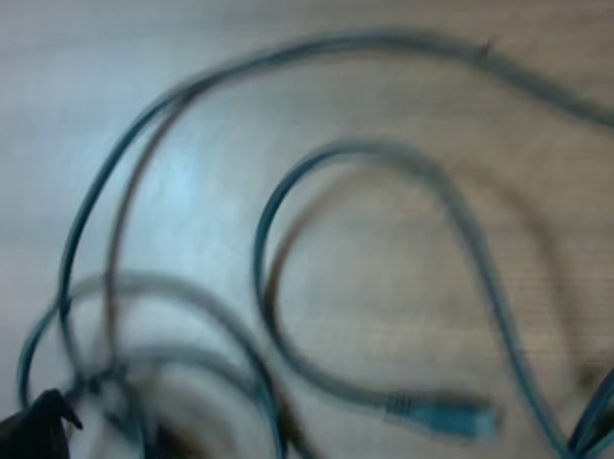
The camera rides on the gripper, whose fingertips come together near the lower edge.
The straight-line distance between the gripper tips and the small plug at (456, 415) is 167 mm.
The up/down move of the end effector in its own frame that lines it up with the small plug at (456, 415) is 106 mm down.
